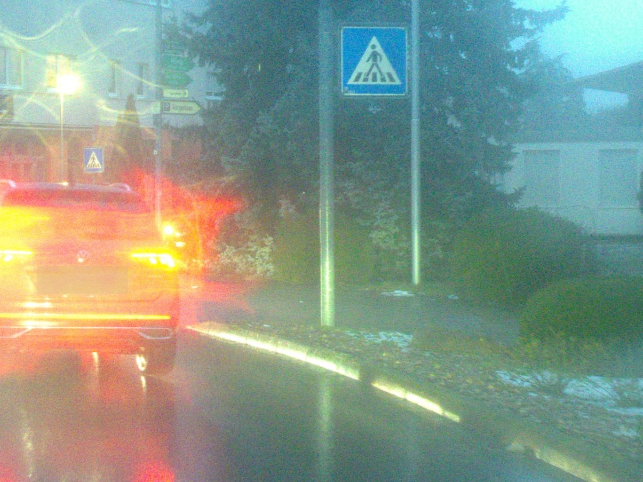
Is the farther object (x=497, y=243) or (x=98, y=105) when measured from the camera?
(x=98, y=105)

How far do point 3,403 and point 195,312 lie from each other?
166 cm

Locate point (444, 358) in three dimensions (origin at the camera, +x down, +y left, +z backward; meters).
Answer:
(1.11, -1.17, -15.40)

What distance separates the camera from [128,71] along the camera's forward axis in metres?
57.5

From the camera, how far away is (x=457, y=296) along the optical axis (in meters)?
23.1

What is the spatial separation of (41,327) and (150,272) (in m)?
0.95

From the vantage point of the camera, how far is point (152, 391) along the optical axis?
1265 centimetres

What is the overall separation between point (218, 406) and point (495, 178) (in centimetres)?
1949

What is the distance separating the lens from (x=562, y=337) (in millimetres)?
14688

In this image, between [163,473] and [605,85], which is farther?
[605,85]

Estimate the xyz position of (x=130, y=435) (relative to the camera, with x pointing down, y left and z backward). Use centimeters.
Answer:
(151, 148, -1253)

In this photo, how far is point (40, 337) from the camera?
12356 millimetres

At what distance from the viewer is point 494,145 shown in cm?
2795

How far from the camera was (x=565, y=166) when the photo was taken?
50.2 meters

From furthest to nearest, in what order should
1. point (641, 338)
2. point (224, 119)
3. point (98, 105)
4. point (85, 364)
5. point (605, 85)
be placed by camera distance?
point (98, 105), point (605, 85), point (224, 119), point (641, 338), point (85, 364)

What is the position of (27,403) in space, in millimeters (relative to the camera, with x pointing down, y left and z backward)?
(1237, 2253, -12291)

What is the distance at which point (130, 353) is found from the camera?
1254cm

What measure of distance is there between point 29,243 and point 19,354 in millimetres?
864

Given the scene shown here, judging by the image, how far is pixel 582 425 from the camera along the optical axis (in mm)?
10547

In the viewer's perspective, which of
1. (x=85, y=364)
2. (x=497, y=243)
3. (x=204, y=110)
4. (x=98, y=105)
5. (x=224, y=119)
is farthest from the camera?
(x=98, y=105)

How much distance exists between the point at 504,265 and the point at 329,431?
4.79 meters

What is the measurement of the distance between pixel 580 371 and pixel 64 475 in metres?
4.05

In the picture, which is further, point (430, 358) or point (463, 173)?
point (463, 173)
